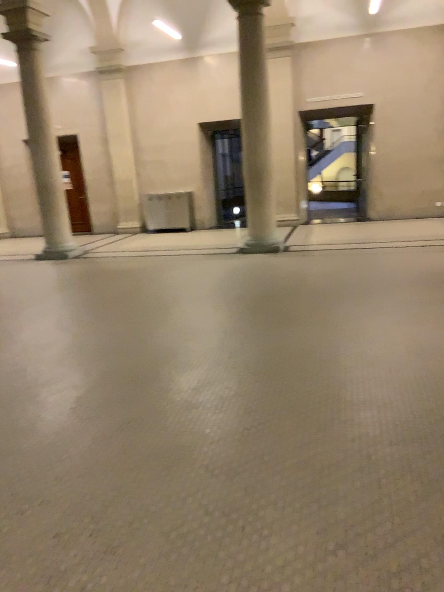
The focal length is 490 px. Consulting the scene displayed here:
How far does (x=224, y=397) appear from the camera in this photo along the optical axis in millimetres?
3412

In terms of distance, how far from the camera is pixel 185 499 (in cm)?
238

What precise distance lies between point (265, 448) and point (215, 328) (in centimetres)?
221

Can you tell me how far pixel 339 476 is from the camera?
2.47 meters

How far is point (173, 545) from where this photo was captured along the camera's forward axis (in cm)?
209

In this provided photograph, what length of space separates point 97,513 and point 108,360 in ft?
6.54

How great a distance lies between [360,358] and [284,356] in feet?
1.98

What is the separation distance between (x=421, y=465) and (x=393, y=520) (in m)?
0.48

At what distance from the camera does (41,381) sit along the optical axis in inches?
153

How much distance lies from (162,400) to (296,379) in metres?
0.98

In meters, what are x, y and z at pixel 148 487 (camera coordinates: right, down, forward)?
(-0.37, 1.00, 2.49)

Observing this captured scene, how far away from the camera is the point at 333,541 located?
2.06m

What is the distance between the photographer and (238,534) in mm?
2129

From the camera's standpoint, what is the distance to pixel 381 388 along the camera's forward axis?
3.38 m

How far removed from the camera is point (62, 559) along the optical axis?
6.77 ft

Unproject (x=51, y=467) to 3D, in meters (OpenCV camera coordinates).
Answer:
(-0.94, 0.98, 2.74)

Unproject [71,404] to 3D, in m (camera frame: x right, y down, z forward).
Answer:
(-1.05, 0.81, 3.47)

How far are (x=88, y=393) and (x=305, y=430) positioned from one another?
1642 millimetres
